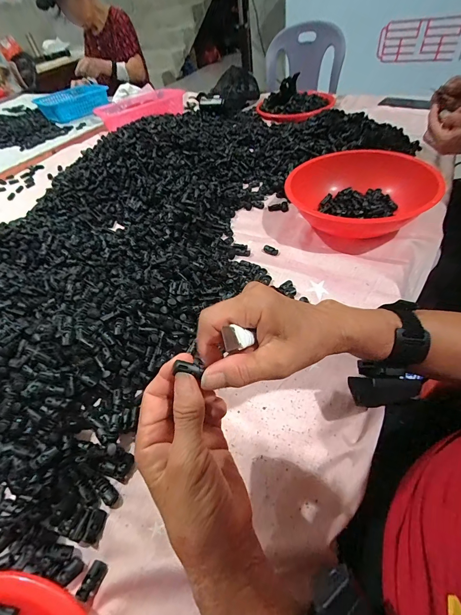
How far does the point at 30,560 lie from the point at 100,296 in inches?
12.32

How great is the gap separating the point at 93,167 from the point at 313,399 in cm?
72.0

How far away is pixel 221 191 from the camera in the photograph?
2.050 ft

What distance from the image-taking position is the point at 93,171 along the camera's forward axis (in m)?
0.72

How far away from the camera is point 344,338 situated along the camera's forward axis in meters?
0.25

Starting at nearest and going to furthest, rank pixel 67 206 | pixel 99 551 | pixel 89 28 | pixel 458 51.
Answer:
pixel 99 551 → pixel 67 206 → pixel 89 28 → pixel 458 51

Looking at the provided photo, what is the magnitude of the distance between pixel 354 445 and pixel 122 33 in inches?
68.90

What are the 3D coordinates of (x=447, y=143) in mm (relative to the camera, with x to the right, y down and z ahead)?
(385, -290, 528)

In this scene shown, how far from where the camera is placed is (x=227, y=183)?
68.6 centimetres

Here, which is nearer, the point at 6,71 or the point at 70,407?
the point at 70,407

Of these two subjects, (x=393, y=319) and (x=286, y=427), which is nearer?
(x=393, y=319)

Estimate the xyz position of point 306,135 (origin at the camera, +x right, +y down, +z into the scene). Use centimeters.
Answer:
(17.3, -39.1, 68.0)

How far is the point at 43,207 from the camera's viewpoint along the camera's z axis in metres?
0.69

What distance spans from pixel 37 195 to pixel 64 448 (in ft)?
2.41

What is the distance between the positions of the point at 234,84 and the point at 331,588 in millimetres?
1251

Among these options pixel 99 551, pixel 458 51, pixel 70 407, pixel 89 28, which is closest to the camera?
pixel 99 551

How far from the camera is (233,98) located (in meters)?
1.00

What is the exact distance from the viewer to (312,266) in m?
0.49

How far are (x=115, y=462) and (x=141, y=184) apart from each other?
556 mm

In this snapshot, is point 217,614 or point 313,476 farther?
point 313,476

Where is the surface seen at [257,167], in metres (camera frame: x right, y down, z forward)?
(0.065, -0.342, 0.727)

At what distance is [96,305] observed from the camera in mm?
432

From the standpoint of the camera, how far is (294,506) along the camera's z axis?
0.29 meters
